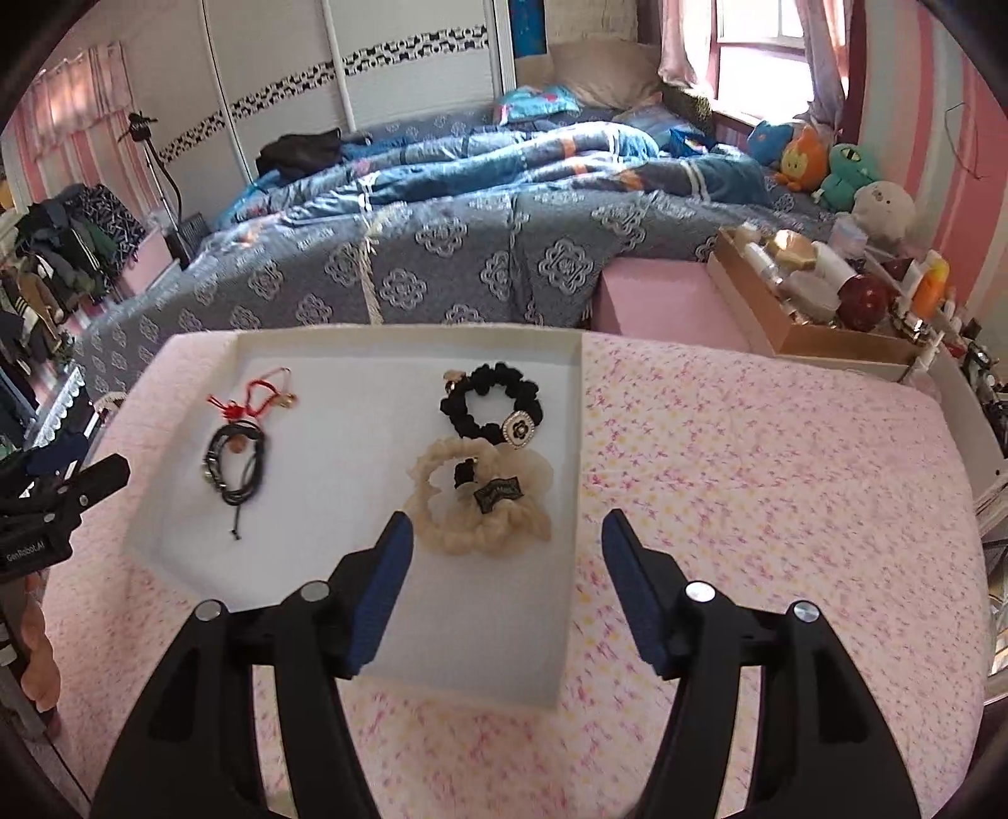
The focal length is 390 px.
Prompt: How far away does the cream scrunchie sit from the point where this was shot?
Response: 205 mm.

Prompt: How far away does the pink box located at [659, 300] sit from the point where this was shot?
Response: 485 mm.

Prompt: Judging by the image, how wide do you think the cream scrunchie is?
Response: 71 mm.

